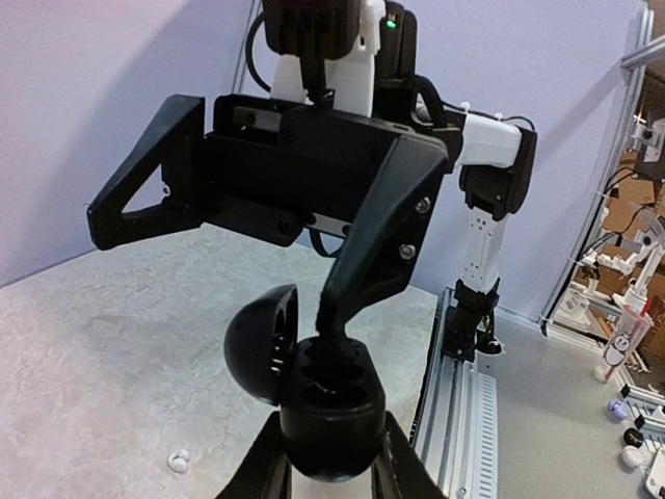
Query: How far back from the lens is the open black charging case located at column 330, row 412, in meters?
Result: Its depth is about 0.064 m.
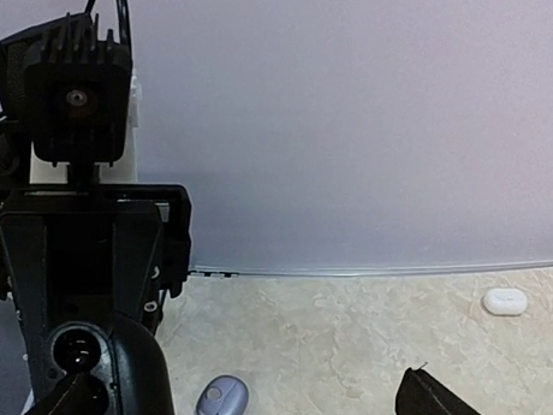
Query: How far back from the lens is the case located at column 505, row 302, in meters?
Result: Its depth is about 0.486 m.
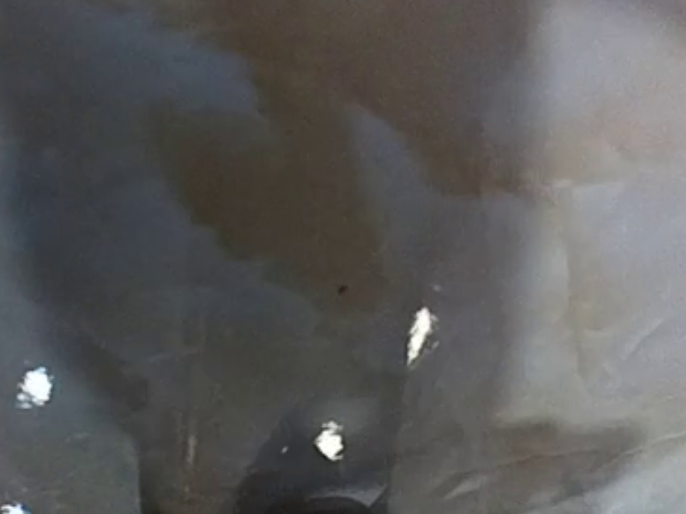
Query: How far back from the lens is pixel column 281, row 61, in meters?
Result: Its depth is about 0.051 m.
